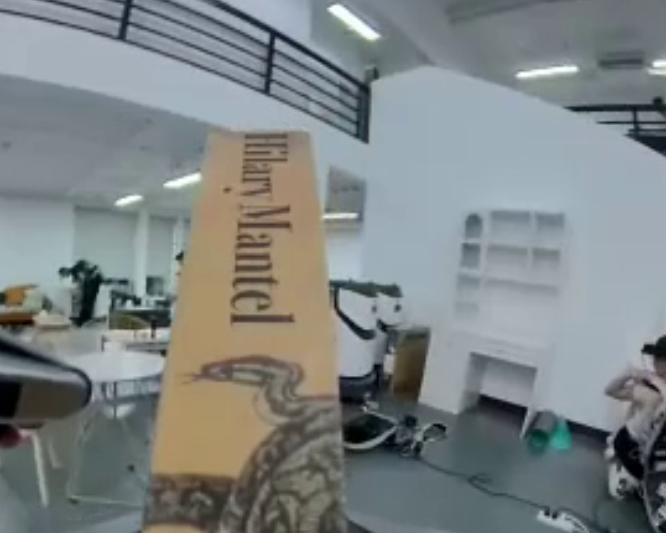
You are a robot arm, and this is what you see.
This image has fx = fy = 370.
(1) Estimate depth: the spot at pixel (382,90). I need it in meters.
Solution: 4.539
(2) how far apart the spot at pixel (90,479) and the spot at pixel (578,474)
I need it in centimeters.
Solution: 303.9
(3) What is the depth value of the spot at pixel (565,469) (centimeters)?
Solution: 225.8
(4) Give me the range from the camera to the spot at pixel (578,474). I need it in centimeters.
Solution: 217.9
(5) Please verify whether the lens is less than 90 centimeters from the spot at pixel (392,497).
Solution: No
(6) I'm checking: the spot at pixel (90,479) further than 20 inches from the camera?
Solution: Yes
